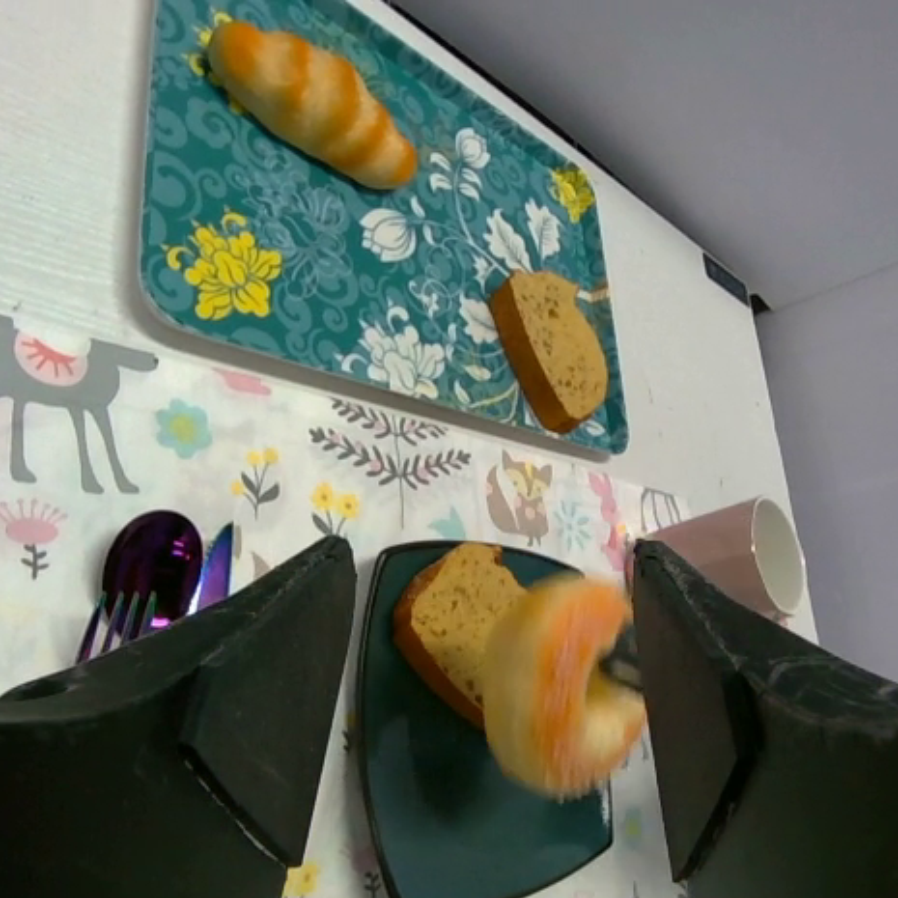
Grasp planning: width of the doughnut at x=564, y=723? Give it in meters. 0.054 m, roughly.
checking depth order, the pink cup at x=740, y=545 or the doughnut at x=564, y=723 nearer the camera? The doughnut, it seems.
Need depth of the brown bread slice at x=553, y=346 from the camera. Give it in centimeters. It's roughly 53.2 cm from the lens.
